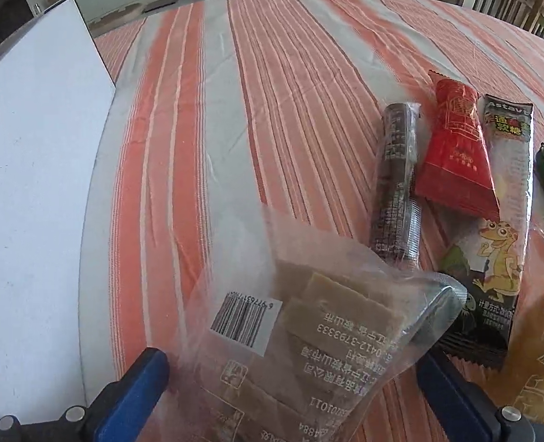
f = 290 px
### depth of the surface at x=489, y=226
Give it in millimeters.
The camera is 113 mm from the surface at x=489, y=226.

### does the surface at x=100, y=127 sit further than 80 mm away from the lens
Yes

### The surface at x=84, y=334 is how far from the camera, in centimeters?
The depth is 11.0 cm.

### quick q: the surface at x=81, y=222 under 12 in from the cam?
Yes

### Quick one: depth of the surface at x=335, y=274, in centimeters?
Maybe 9.4 cm.

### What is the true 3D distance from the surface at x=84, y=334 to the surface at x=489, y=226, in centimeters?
The distance is about 20.0 cm.

